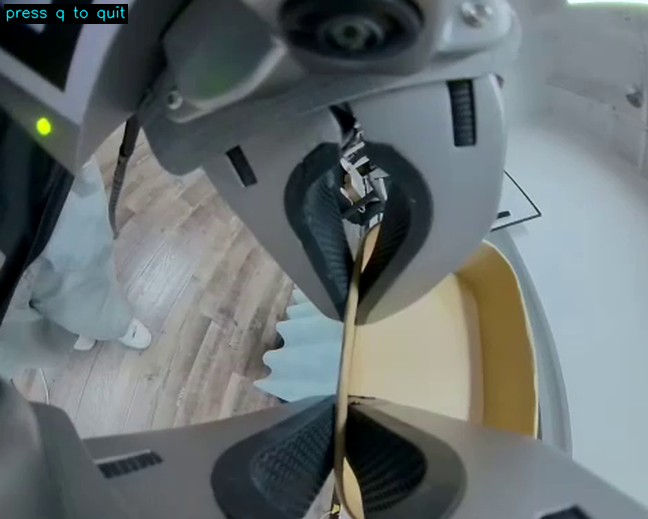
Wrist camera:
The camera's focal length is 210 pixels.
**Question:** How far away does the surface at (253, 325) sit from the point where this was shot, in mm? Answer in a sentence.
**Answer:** The depth is 1102 mm.

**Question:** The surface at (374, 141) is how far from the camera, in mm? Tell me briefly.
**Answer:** Depth: 76 mm.

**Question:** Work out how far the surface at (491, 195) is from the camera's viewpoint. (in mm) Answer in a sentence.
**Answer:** I'd estimate 72 mm.

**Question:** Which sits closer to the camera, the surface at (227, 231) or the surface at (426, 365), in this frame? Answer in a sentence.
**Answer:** The surface at (426, 365) is closest.

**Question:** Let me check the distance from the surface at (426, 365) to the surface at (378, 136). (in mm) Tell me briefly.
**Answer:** Looks like 149 mm.

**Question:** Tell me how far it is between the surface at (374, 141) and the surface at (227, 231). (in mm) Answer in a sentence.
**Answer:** That's roughly 1327 mm.

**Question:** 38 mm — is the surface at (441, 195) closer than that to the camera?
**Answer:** nope

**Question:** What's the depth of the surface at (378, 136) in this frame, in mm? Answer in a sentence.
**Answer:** Its depth is about 75 mm.

